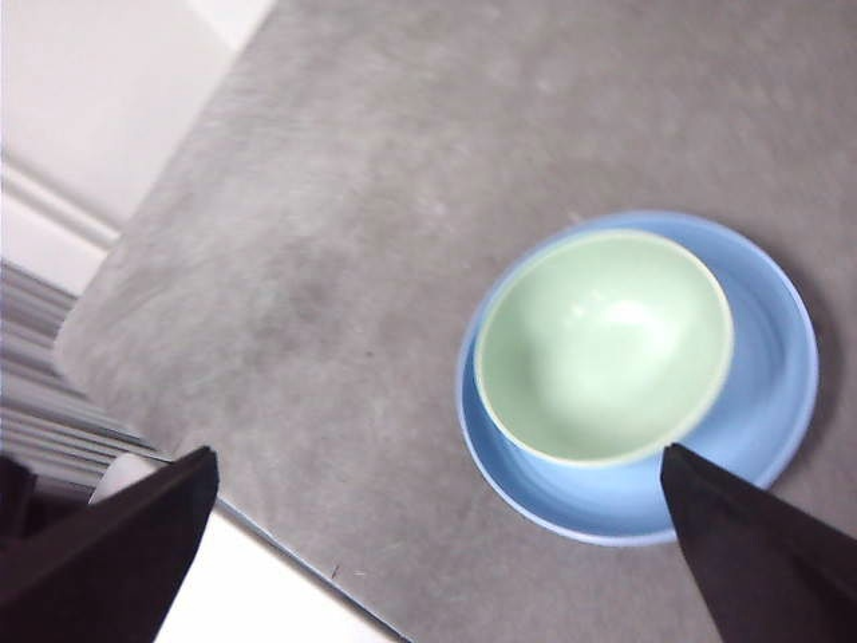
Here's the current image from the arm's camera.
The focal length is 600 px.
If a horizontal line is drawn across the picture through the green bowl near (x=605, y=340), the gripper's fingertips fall below it.
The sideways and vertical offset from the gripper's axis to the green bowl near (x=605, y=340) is 104 mm right and 77 mm down.
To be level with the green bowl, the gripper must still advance 243 mm.
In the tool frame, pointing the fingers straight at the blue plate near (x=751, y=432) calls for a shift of 163 mm right and 98 mm down.
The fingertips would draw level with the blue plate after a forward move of 170 mm.
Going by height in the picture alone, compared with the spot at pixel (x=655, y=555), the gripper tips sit higher.
